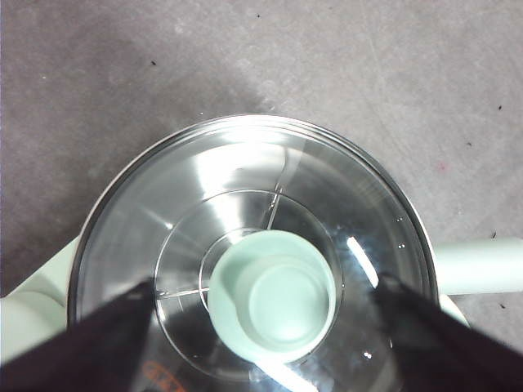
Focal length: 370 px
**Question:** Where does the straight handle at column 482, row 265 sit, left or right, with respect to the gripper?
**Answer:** Right, as far as I can tell.

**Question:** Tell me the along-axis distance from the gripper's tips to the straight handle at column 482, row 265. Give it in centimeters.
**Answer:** 7.2 cm ahead.

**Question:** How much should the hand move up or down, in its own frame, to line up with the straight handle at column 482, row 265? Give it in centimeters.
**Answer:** Move the gripper 3.5 cm down.

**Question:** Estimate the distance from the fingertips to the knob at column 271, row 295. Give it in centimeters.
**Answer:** 0.6 cm from the fingertips.

